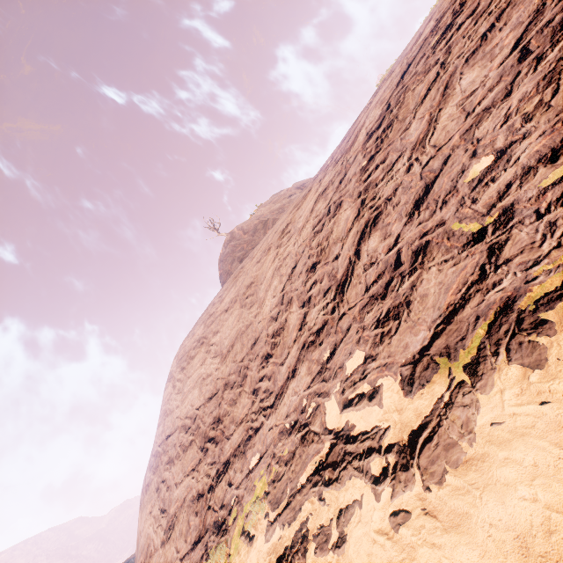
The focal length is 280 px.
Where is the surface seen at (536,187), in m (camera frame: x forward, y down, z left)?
(2.63, -0.87, -2.38)

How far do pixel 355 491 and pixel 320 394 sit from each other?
215 centimetres

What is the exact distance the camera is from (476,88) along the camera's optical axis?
14.2 ft

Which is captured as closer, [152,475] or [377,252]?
[377,252]

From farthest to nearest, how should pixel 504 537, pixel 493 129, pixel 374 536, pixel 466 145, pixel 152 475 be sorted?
1. pixel 152 475
2. pixel 466 145
3. pixel 493 129
4. pixel 374 536
5. pixel 504 537

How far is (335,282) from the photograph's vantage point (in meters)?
6.20

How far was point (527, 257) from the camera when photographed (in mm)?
2420

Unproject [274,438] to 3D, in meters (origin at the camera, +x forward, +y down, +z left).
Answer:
(5.72, 3.19, 0.15)

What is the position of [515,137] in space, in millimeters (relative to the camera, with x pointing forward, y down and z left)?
(3158, -1614, -2630)

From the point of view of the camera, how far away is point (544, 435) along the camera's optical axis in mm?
1510

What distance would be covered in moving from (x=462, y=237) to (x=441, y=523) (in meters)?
2.77

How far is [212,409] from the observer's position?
396 inches

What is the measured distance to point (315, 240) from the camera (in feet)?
27.1

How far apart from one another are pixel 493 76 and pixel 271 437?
7275 millimetres

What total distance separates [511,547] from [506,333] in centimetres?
137

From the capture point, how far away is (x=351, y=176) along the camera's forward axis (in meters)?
7.67

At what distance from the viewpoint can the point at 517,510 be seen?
1.37 metres

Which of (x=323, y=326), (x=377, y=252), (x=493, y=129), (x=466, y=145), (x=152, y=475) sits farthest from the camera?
(x=152, y=475)

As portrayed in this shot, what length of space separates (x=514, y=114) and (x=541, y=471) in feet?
12.5

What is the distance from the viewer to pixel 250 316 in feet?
36.1

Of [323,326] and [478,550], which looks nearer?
[478,550]

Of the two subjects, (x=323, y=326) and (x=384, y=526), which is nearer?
(x=384, y=526)

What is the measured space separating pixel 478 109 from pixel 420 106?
1992 mm
